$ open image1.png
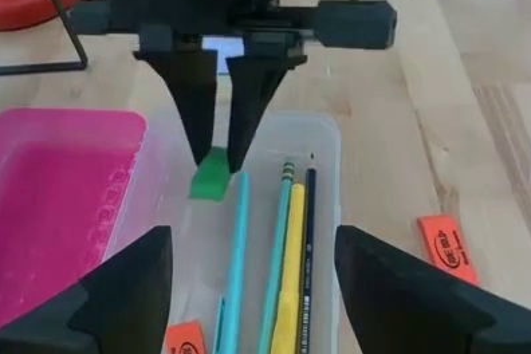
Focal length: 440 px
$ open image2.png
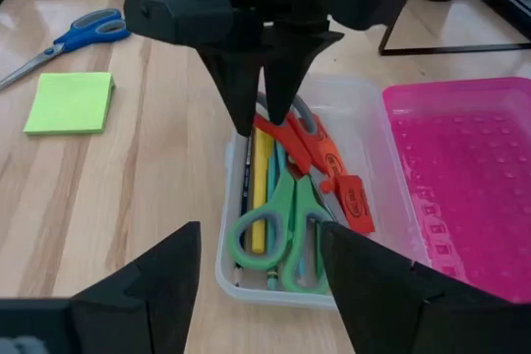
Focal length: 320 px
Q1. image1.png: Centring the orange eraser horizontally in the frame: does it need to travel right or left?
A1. right

